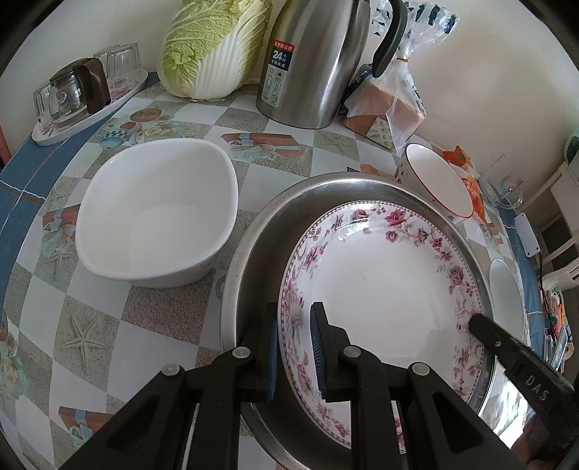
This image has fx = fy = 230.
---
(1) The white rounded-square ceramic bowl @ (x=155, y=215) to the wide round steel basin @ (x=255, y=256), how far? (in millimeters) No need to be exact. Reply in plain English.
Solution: That's roughly 123 mm.
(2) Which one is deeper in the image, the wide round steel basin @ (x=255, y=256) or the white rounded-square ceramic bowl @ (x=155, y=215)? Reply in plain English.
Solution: I think the white rounded-square ceramic bowl.
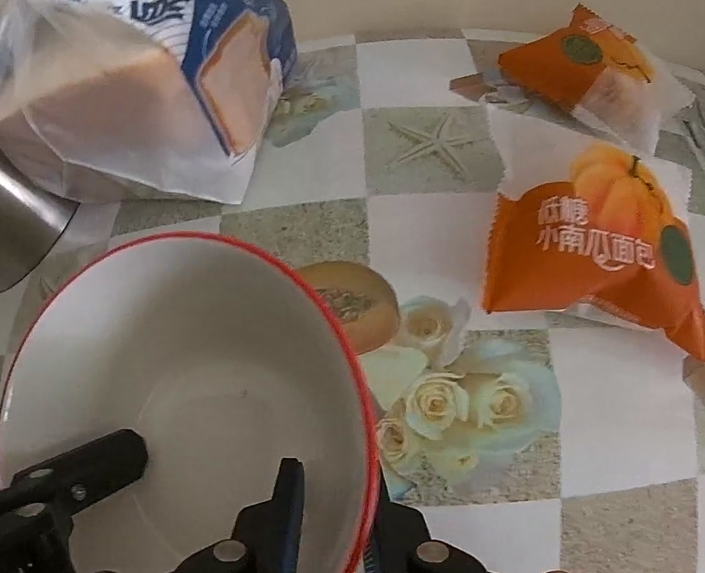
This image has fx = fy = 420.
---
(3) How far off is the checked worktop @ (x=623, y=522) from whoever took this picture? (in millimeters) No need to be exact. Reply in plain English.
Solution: 110 mm, roughly.
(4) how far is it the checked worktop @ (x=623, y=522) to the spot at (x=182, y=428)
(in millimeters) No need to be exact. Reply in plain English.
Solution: The distance is about 168 mm.
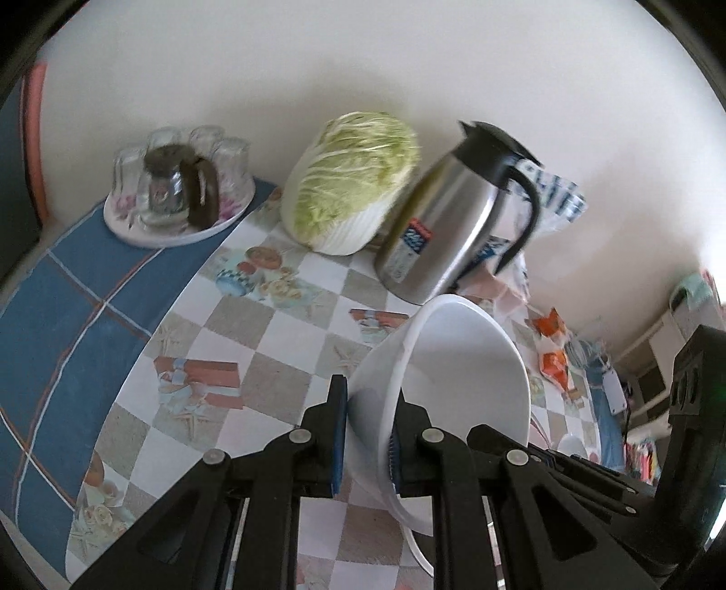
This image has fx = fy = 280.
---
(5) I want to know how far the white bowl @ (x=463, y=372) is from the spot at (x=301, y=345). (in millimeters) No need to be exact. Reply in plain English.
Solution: About 195 mm, straight-line.
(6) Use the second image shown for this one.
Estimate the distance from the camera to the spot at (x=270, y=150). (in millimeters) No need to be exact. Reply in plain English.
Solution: About 199 mm.
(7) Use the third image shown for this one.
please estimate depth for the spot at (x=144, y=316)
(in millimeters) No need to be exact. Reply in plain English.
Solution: Close to 243 mm.
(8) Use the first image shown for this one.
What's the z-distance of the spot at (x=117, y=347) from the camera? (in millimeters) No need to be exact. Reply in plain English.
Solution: The depth is 116 mm.
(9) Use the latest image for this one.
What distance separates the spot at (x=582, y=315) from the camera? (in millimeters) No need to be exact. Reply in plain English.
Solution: The depth is 564 mm.
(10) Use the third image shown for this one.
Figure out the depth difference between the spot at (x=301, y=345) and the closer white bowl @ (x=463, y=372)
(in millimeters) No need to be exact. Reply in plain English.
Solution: Around 145 mm, I think.
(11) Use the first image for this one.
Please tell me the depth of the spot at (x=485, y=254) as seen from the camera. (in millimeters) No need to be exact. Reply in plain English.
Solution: About 275 mm from the camera.
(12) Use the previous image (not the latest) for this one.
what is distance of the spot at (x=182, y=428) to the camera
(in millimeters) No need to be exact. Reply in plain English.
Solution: Looks like 136 mm.
